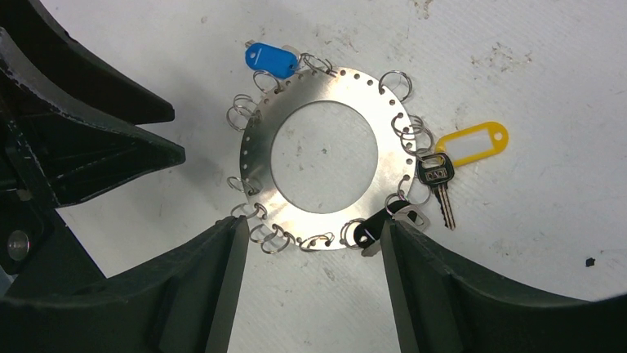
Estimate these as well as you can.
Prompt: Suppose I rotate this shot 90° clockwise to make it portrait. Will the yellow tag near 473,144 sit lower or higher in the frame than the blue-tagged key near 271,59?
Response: Lower.

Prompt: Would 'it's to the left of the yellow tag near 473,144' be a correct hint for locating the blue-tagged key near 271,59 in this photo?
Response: Yes.

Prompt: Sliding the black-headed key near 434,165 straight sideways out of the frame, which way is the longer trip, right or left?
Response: Left.

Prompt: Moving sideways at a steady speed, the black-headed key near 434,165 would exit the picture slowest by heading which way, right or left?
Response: Left.

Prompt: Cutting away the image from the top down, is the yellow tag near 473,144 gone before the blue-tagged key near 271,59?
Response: No.

